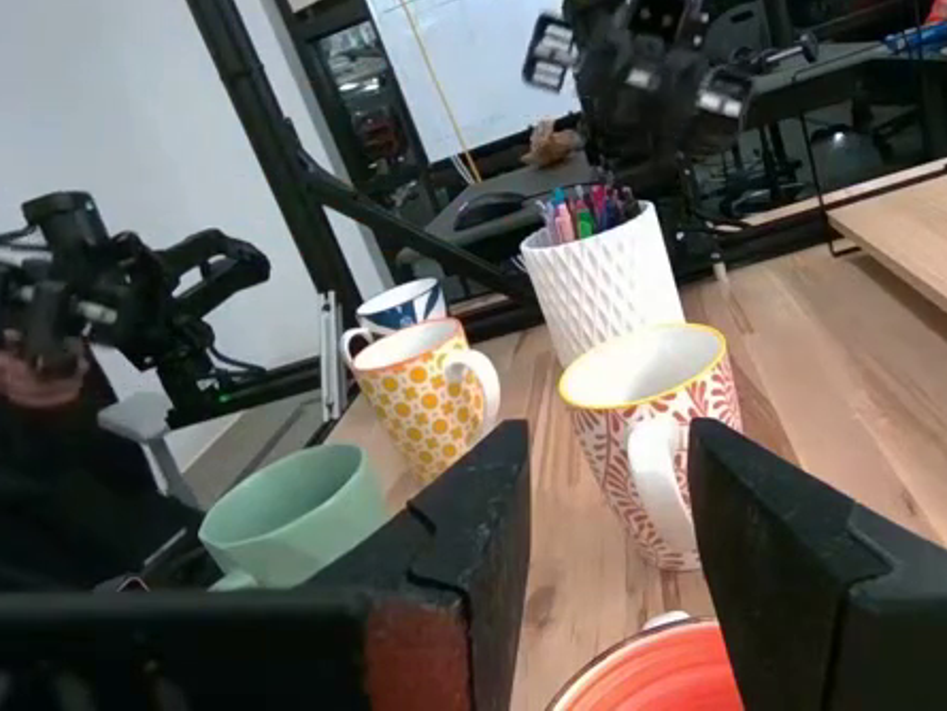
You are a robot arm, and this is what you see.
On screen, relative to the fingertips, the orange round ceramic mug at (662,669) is lower.
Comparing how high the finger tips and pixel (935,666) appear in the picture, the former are higher.
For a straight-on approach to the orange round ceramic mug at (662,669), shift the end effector 2 cm right and 9 cm down.
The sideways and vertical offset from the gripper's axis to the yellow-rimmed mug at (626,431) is 2 cm right and 9 cm down.
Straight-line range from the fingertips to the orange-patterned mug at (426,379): 37 cm.
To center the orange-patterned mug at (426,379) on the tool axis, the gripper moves 10 cm left and 14 cm down.
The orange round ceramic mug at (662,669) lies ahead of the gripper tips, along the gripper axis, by 4 cm.
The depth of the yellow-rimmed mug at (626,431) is 31 cm.
